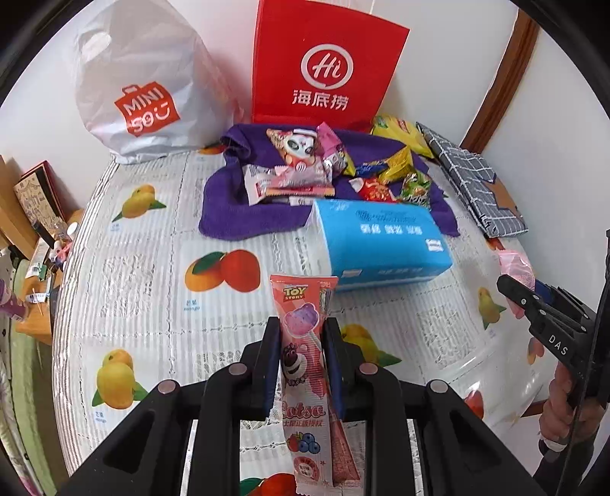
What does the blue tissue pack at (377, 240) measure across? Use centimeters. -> That'd be about 9.2 centimetres.
